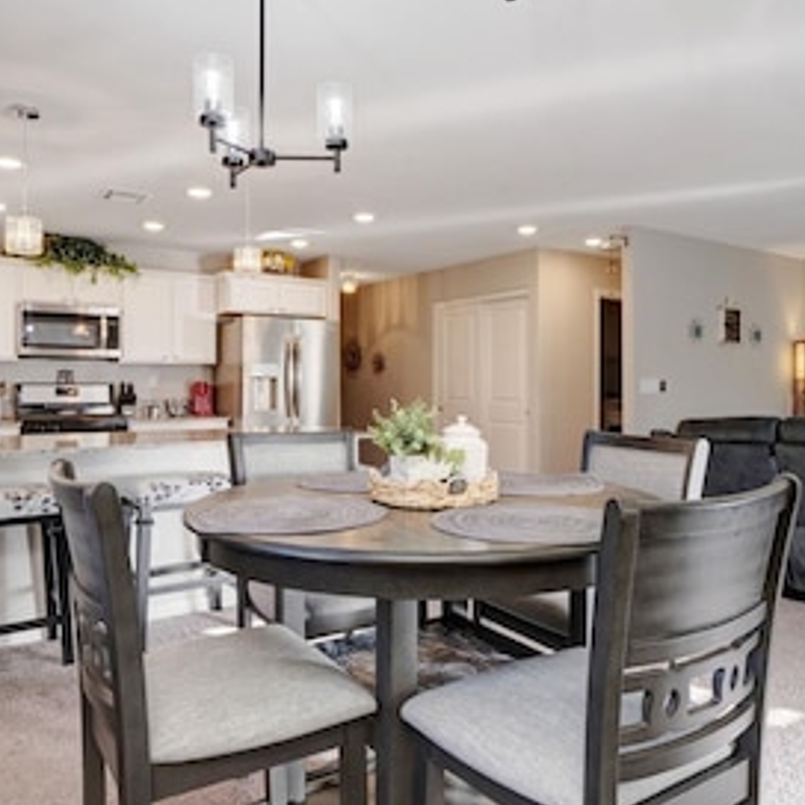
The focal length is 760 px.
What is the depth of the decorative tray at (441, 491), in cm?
181.0
